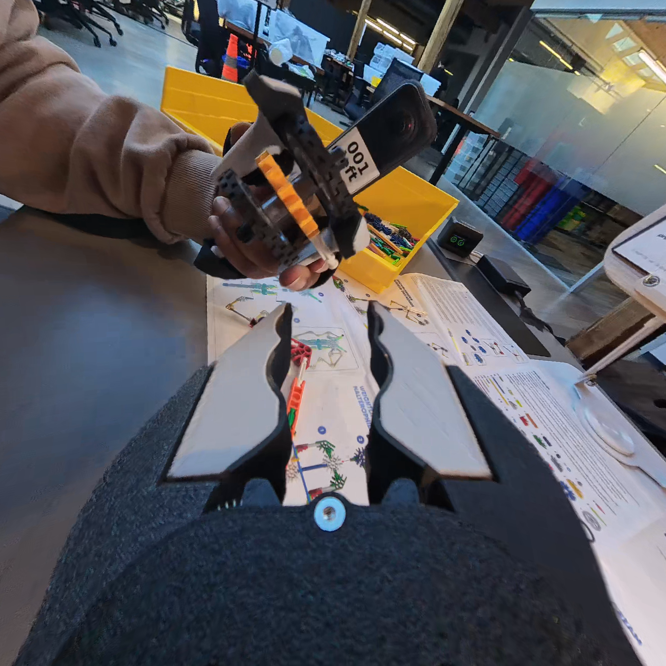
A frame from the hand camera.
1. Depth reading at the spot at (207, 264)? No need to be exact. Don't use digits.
nine inches
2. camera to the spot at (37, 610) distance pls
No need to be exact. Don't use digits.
five inches
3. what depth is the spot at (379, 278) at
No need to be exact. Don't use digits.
fourteen inches
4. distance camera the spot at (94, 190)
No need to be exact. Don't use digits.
ten inches
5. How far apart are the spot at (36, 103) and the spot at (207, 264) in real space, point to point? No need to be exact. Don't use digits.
seven inches
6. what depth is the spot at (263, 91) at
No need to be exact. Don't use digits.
four inches
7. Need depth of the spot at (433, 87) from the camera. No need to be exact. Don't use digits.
one hundred thirty-one inches
